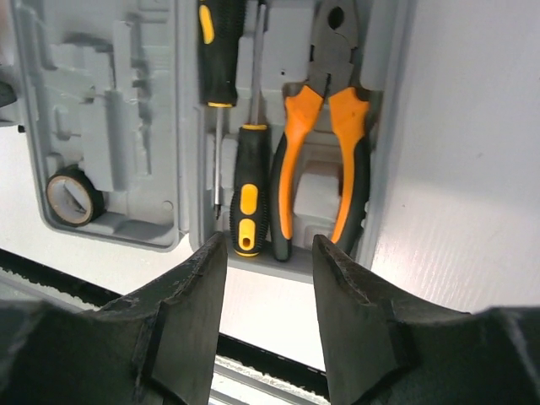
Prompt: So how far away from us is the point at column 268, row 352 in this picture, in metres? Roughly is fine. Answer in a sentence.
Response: The point at column 268, row 352 lies at roughly 0.27 m from the camera.

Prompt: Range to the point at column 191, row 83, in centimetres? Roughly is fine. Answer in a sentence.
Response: The camera sees the point at column 191, row 83 at a depth of 20 cm.

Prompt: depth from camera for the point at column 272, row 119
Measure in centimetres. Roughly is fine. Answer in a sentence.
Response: From the viewpoint of this photo, the point at column 272, row 119 is 19 cm away.

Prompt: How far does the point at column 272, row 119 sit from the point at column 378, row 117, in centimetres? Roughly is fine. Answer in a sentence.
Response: The segment joining the point at column 378, row 117 and the point at column 272, row 119 has a length of 6 cm.

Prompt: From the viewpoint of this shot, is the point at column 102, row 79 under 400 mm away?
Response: Yes

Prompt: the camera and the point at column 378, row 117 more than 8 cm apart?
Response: Yes

